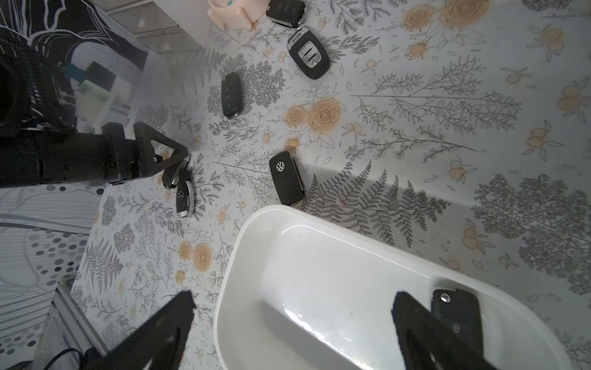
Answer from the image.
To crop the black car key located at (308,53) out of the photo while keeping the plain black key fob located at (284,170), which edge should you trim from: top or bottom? top
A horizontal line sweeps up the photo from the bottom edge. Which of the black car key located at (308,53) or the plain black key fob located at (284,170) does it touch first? the plain black key fob
